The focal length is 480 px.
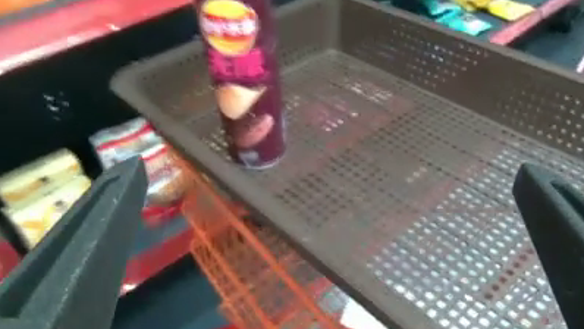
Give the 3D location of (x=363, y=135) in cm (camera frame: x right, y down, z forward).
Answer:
(8.3, -3.3, 56.1)

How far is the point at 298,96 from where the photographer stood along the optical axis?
2.042 feet

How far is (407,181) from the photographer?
0.503 metres

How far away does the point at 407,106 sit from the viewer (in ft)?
1.957

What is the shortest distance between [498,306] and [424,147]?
20.8cm

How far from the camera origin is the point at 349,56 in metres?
0.694

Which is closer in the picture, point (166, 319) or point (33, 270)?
point (33, 270)

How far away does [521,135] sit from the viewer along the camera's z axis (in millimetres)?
547

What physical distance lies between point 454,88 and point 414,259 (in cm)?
26.0

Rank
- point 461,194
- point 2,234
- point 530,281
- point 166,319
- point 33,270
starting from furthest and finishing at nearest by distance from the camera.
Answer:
1. point 166,319
2. point 2,234
3. point 461,194
4. point 530,281
5. point 33,270

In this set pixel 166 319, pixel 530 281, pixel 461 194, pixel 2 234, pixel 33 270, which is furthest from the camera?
pixel 166 319

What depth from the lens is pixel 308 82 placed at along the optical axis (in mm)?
644

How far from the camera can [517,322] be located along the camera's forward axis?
37.2 centimetres

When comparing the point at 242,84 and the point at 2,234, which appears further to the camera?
the point at 2,234

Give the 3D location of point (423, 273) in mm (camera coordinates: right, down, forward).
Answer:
(116, 96, 415)

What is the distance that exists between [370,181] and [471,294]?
6.24 inches

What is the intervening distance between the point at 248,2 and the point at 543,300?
1.137ft

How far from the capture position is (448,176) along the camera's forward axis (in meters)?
0.503

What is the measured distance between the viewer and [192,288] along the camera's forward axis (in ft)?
4.060

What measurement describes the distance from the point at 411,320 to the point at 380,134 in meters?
0.289

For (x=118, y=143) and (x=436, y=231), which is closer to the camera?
(x=436, y=231)

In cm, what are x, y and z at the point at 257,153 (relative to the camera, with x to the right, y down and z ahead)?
(-3.6, -1.1, 50.5)

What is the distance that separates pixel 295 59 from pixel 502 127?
0.289 m
